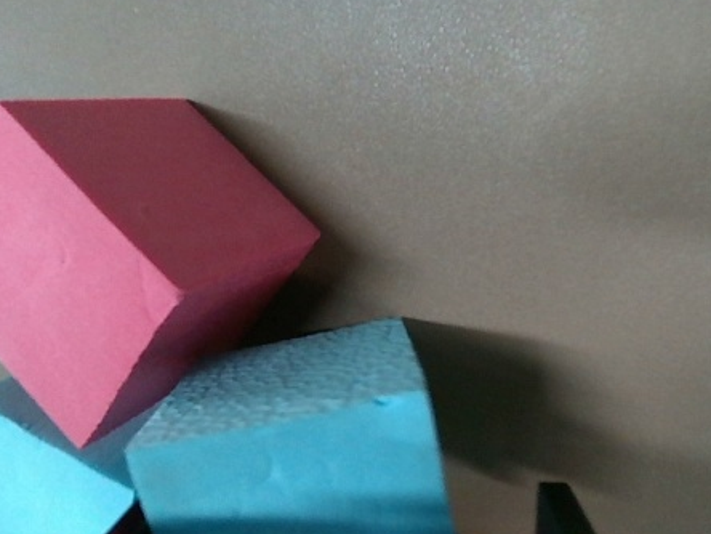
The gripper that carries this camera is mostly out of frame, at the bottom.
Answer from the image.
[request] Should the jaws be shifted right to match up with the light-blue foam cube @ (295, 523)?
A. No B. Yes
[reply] A. No
